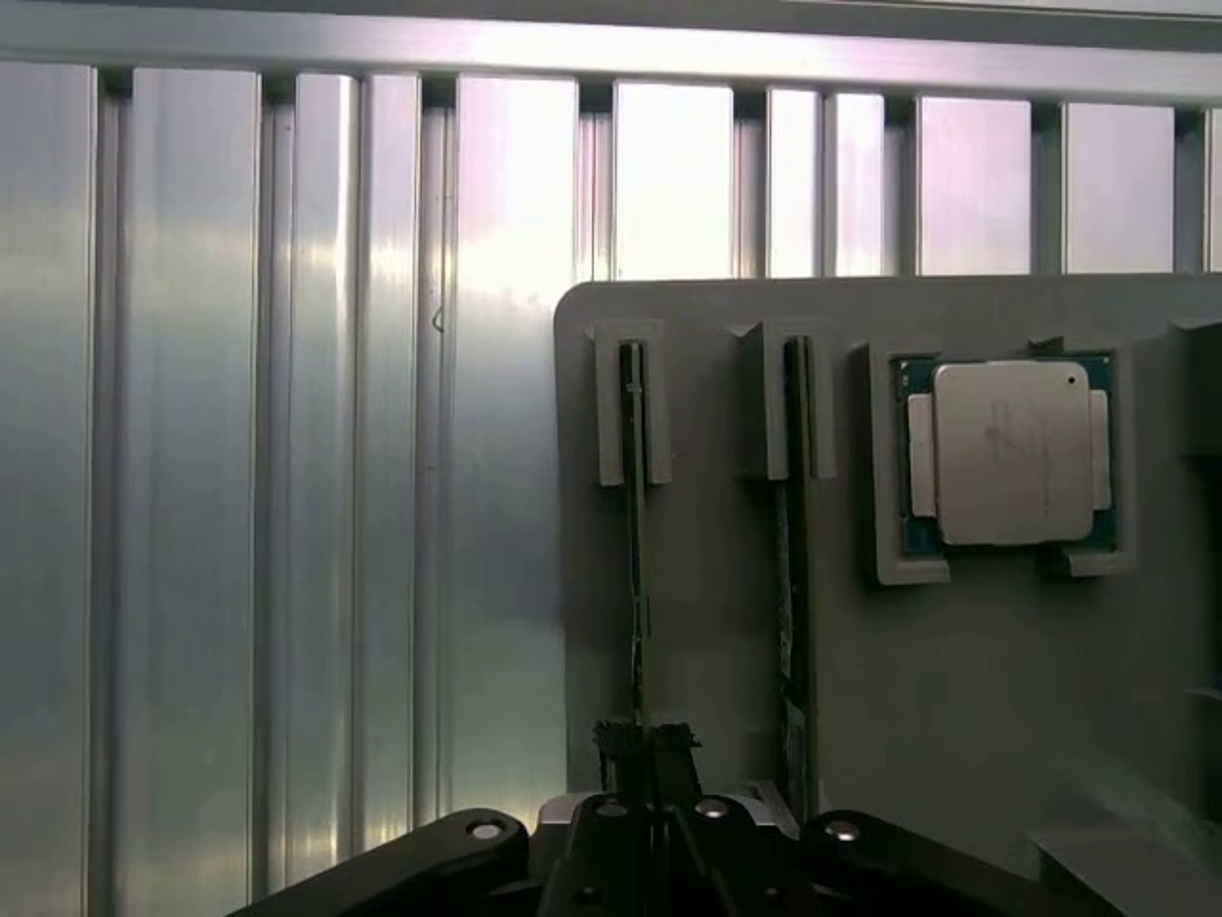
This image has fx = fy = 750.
Question: Is the breadth of the square silver processor smaller than 8 centimeters?
Answer: yes

Question: camera to the square silver processor distance pls
Answer: approx. 17.3 centimeters

